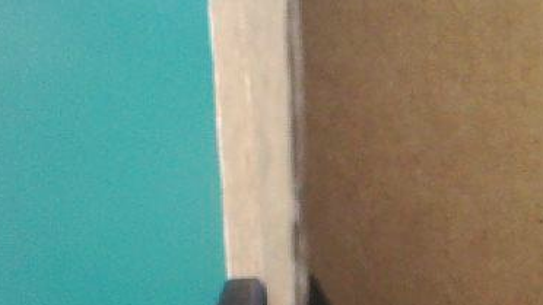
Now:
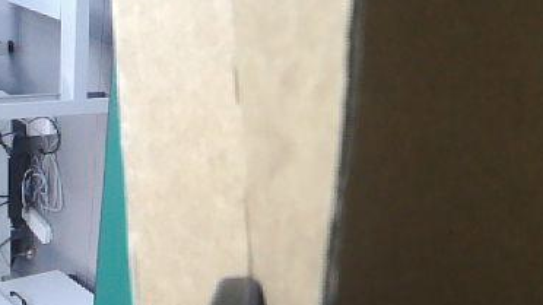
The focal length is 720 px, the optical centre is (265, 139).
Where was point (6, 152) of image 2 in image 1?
out of view
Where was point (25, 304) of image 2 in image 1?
out of view
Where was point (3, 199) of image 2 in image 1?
out of view
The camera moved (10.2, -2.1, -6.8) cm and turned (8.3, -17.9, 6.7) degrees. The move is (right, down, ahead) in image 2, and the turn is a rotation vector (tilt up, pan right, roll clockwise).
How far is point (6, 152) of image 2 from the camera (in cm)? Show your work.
Match in image 1: out of view, so can't triangulate
Depth by eye ≈ 328.1 cm
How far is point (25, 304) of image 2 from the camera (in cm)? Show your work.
Match in image 1: out of view, so can't triangulate
Depth by eye ≈ 279.8 cm
